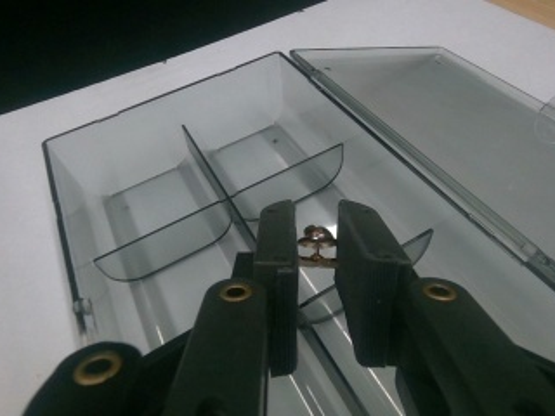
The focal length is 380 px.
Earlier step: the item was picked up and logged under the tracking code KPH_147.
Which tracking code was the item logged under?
KPH_147
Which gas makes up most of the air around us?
Nitrogen
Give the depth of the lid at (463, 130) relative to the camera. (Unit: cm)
Roughly 21.0 cm
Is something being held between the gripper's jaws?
Yes, a small object.
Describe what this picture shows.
Two black gripper jaws hold a small shiny copper-coloured object above an open, see-through plastic box with dividers on a pale surface.
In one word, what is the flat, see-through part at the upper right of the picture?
Lid
